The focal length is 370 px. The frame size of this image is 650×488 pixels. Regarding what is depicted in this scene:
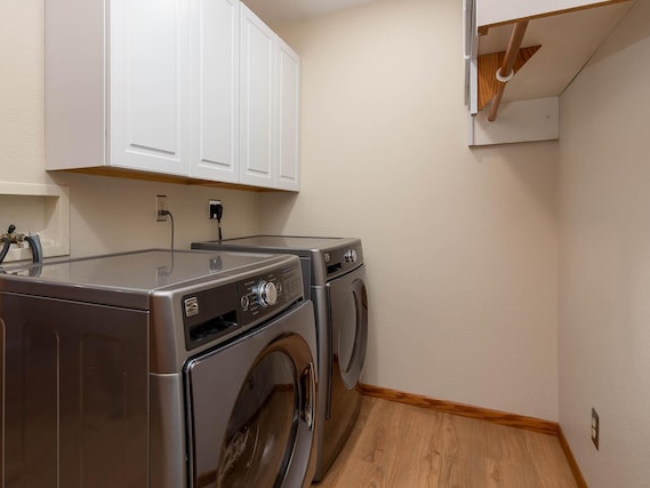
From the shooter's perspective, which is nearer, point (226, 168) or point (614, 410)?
point (614, 410)

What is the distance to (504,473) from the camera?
1.63 meters

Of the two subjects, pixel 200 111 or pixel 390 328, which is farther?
pixel 390 328

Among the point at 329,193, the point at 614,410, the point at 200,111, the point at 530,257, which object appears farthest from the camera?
the point at 329,193

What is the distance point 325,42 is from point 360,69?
0.30 m

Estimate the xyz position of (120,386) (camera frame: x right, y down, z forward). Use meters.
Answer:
(-0.39, 0.27, 0.69)

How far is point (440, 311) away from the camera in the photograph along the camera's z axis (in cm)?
213

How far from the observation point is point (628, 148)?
43.6 inches

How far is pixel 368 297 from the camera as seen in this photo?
2.26 m

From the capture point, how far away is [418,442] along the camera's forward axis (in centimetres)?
183

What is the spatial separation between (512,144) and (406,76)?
0.70 metres

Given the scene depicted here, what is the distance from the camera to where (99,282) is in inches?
30.0

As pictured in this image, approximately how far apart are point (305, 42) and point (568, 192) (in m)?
1.74

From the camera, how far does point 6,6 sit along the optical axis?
1075 millimetres

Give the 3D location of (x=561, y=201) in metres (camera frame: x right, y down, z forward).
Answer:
(1.12, -0.20, 1.82)

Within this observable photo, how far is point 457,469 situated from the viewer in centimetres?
165

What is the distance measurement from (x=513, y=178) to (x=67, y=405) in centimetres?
204

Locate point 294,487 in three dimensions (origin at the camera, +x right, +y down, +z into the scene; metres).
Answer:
(-0.09, 0.72, 1.10)

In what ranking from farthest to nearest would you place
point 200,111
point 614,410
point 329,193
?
1. point 329,193
2. point 200,111
3. point 614,410

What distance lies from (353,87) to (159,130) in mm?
1366

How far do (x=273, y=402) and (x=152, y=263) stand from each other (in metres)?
0.55

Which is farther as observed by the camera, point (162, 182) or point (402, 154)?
point (402, 154)

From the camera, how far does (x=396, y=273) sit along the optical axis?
2.21 m
